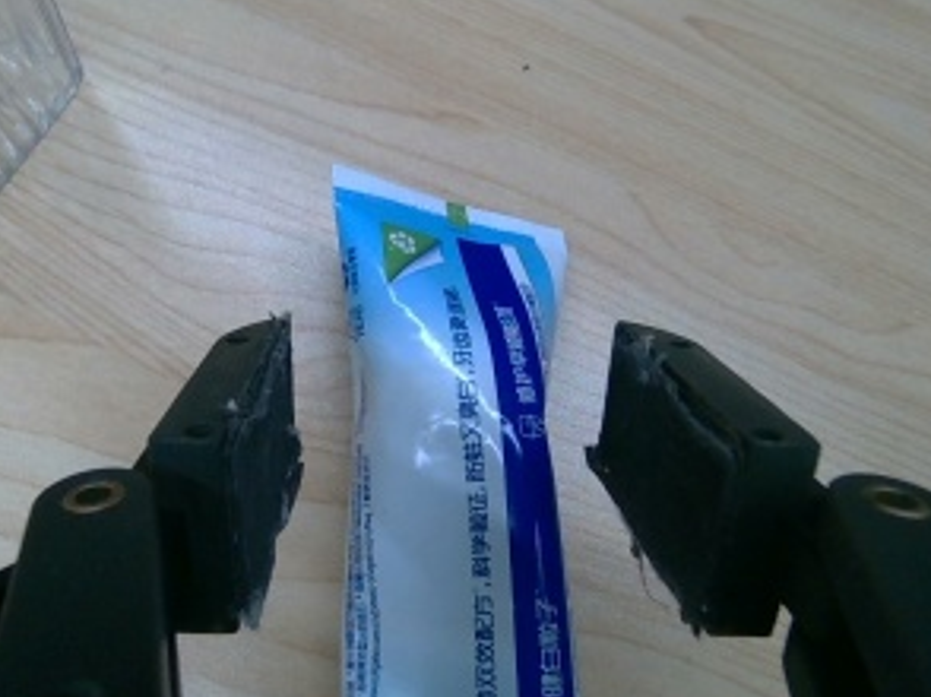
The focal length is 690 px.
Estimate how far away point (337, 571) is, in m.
0.146
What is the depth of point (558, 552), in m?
0.117
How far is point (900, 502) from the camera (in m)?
0.068
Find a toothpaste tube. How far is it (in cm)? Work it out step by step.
Location: (454, 495)
Edges: (357, 451), (550, 448)
Size in pixels = sqrt((550 - 357)^2 + (451 - 448)^2) = 193 px
Real size ≈ 3.5 cm
Distance = focal length * real size / size in pixels = 690 * 3.5 / 193 = 12.5 cm
